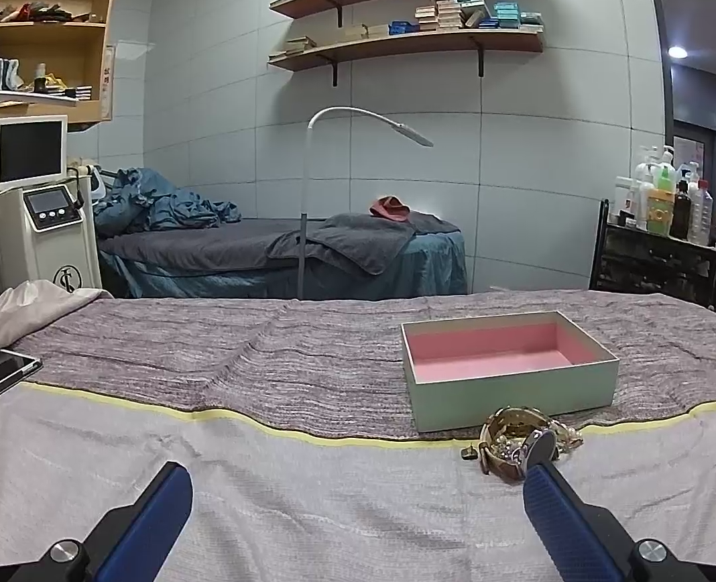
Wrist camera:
[request] In this picture, how far from the camera is point (289, 384)? Answer in meters.
[reply] Roughly 0.43 metres.
[request] Range to point (56, 180)? Answer in meters.
[reply] Its depth is about 1.29 metres.
[request] Compare point (554, 19) with point (665, 465): which one is closer to the camera?
[reply] The closer one is point (665, 465).
